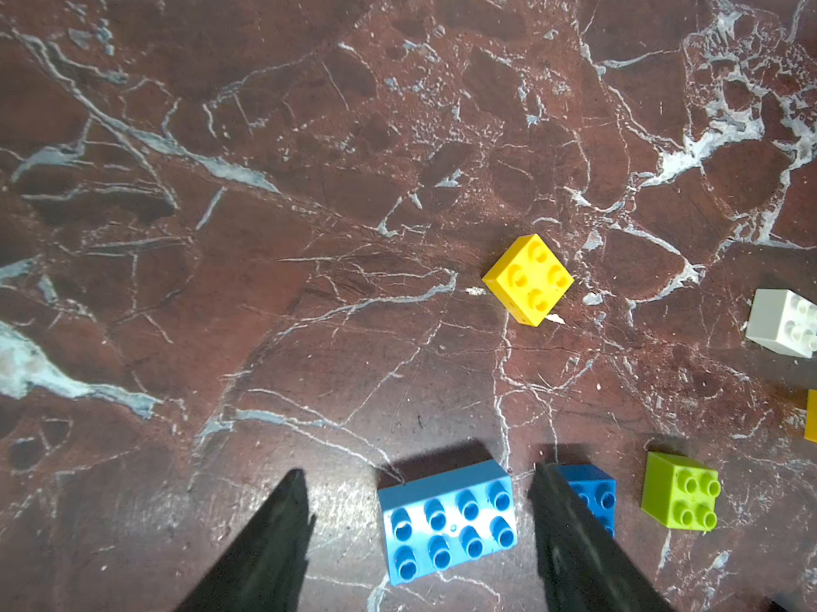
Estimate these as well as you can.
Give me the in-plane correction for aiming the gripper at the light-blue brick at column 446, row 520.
right by 1.2 cm, down by 9.1 cm
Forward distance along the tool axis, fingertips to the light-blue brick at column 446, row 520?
roughly 4.7 cm
